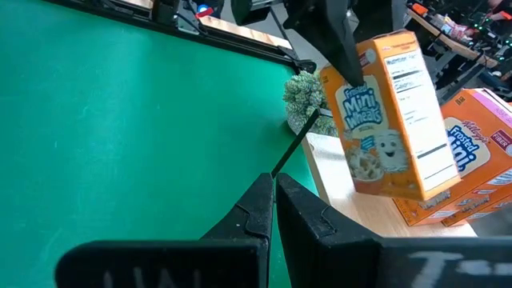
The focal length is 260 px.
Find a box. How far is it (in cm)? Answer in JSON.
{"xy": [386, 111], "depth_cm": 18.7}
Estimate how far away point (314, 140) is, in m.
0.30
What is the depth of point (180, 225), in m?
0.33
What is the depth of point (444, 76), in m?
3.31
